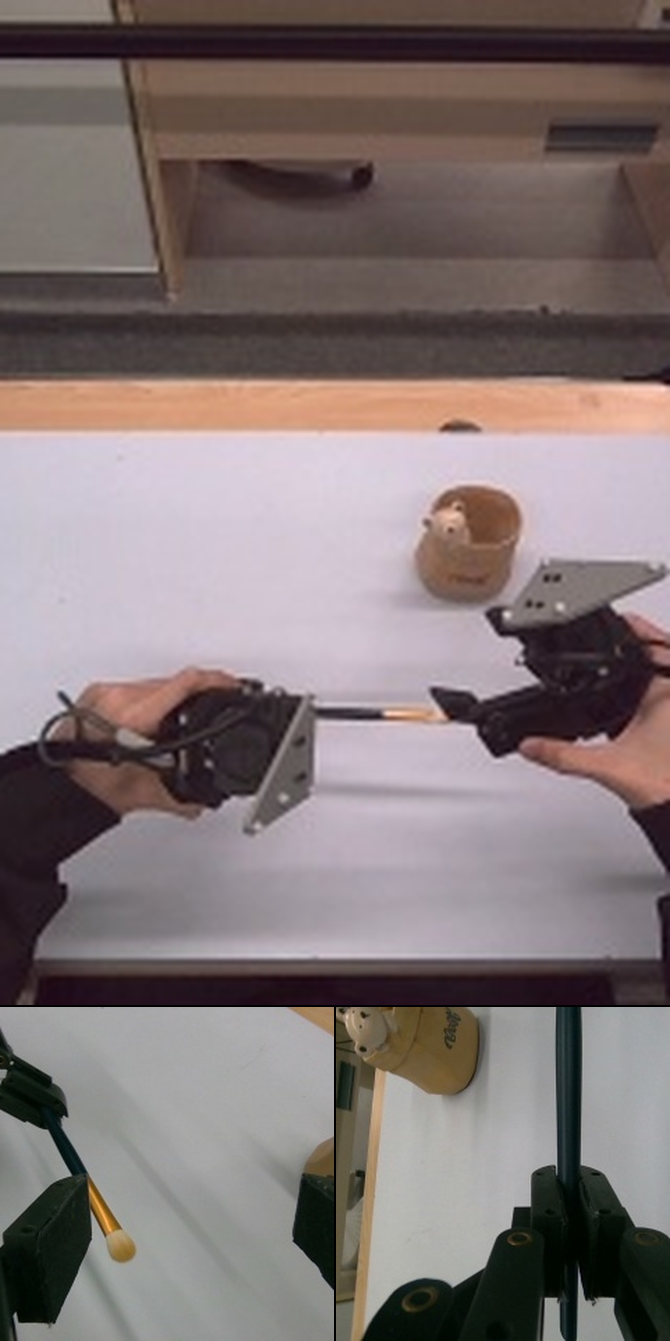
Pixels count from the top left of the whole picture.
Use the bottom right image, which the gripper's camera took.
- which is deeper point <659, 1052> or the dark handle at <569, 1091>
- point <659, 1052>
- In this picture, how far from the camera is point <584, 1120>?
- about 18.6 centimetres
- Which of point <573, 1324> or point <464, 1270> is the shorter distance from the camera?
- point <573, 1324>
